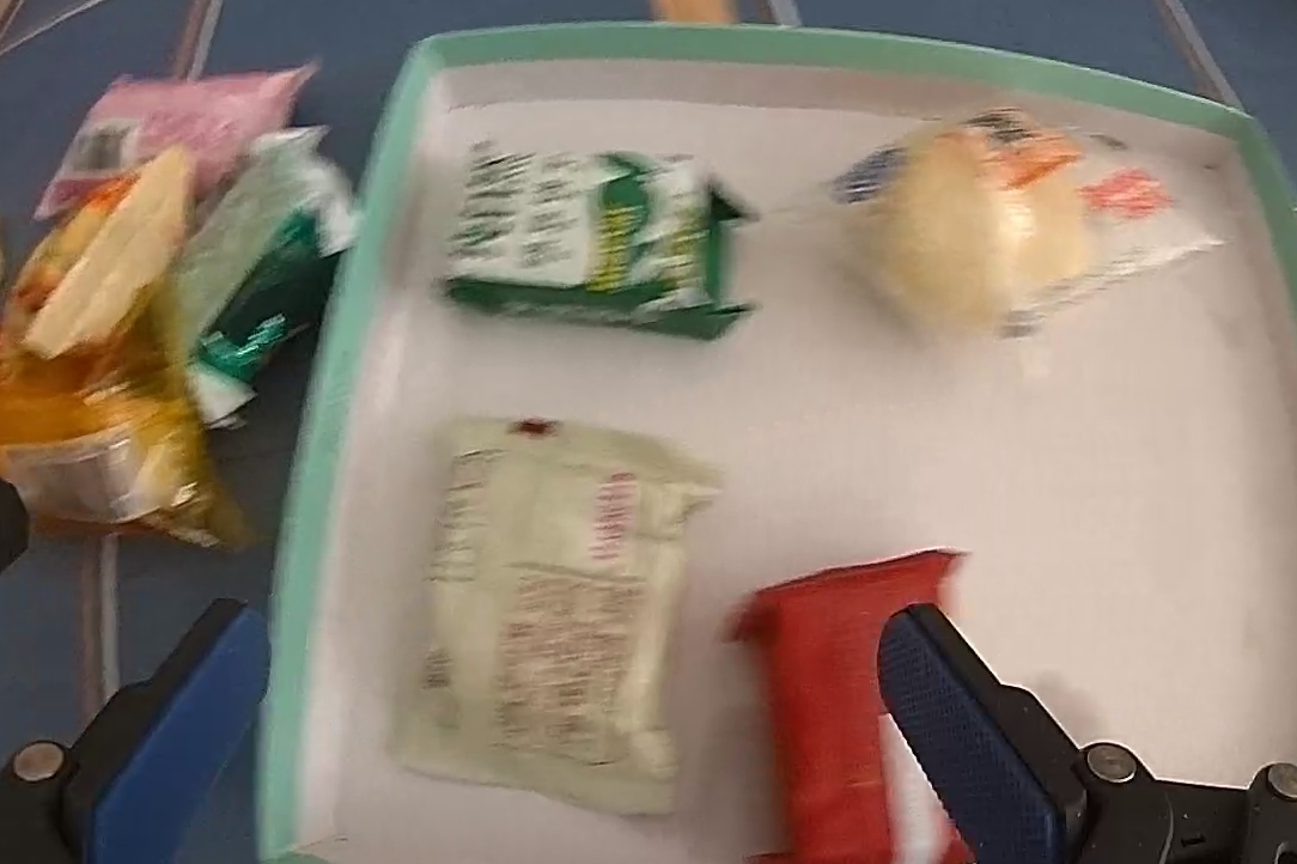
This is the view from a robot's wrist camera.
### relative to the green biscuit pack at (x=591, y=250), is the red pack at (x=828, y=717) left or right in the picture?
Right.

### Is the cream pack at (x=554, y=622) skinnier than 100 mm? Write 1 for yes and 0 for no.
1

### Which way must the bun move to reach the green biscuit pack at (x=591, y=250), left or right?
Left.

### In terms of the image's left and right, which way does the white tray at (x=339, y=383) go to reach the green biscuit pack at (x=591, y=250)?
Right.

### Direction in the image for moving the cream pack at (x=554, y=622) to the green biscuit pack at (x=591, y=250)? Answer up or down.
Up.

